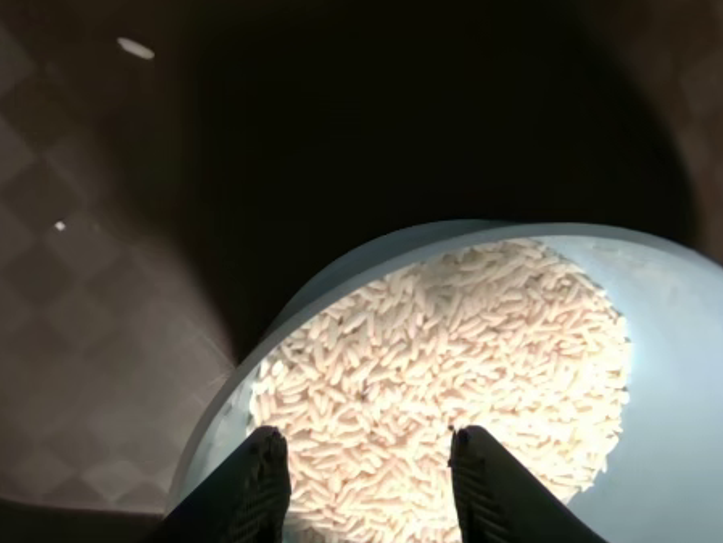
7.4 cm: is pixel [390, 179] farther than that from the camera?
Yes
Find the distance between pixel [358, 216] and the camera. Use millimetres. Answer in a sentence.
The distance between the lens and pixel [358, 216] is 119 mm.
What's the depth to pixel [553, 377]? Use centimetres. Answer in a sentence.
In camera coordinates, pixel [553, 377] has a depth of 12.4 cm.
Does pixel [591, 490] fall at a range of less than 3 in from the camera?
No
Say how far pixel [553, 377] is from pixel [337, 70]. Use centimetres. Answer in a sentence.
A straight line from pixel [553, 377] to pixel [337, 70] would be 8.6 cm long.
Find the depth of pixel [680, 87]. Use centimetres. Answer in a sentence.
The depth of pixel [680, 87] is 11.8 cm.
